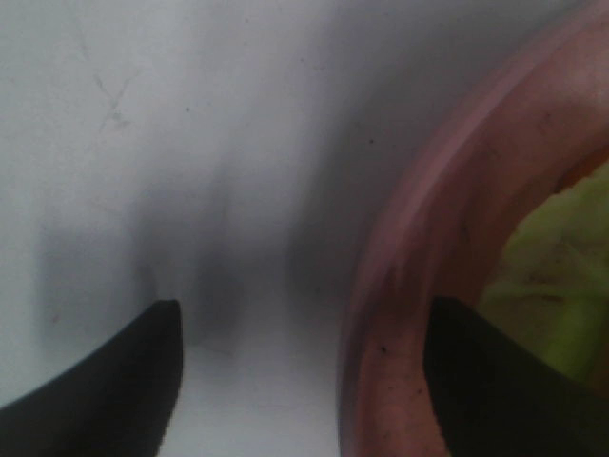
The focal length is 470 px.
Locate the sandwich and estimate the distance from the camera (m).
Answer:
(561, 286), 0.118 m

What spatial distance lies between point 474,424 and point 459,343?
0.051 feet

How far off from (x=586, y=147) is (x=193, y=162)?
0.100 meters

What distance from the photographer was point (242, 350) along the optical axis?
136mm

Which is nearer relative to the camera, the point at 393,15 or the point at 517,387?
the point at 517,387

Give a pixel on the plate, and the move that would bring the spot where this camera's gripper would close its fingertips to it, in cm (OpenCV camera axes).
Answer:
(410, 286), offset (2.9, -1.1, 1.0)

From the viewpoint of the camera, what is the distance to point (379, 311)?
0.431 feet

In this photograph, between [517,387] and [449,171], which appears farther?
[449,171]

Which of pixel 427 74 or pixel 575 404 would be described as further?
pixel 427 74

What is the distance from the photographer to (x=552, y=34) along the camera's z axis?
12.6cm

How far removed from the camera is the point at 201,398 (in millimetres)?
137

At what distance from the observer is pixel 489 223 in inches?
4.90

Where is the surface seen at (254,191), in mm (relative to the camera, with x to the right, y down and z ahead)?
(-13, -5, 124)

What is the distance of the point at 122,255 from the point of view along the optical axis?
12.3 cm

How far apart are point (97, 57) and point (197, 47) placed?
2.3 centimetres

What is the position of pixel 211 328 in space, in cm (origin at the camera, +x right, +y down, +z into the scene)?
(-2.6, 3.3, 13.2)

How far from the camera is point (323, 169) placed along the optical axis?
0.414 feet

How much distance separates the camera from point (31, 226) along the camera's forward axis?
117mm

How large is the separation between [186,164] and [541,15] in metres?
0.101
